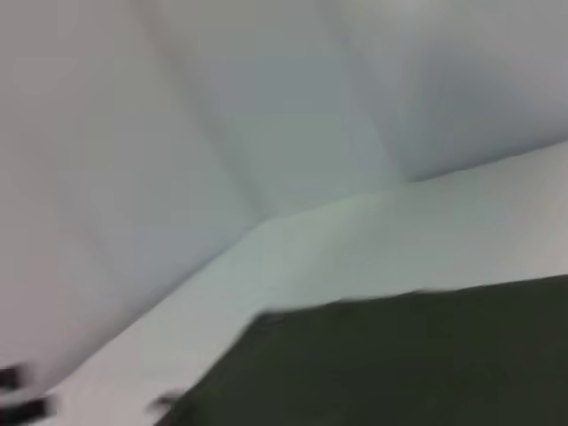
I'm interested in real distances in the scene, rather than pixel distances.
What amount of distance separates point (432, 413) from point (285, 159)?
81.2cm

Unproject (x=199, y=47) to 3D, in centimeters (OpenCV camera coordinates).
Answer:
(-18.6, -34.5, 111.9)

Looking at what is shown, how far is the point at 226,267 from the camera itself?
3.509ft

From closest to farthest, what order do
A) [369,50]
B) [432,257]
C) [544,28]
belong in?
[432,257]
[544,28]
[369,50]

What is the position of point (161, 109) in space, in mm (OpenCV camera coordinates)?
(-269, -221, 1143)

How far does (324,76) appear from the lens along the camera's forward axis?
100.9 cm

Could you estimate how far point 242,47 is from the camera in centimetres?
106.5

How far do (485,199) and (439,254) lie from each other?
0.167 m

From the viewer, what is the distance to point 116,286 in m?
0.996

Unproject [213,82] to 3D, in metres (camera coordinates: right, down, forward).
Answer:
(-0.162, -0.281, 1.149)

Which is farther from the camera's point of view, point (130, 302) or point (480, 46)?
point (130, 302)

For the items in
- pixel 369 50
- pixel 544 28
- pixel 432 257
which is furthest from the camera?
pixel 369 50

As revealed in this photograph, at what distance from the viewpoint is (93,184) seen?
0.997 metres

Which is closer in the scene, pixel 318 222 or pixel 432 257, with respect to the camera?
pixel 432 257

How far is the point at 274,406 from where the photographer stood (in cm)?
51.0

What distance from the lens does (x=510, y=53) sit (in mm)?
841

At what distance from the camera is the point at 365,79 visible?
97.3cm

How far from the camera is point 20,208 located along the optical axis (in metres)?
0.892

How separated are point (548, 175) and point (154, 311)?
0.700 meters

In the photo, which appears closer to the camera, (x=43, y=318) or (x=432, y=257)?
(x=432, y=257)

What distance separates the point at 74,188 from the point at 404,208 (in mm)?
583

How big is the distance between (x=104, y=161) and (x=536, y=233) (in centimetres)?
76.1

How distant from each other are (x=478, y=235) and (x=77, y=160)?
703 mm
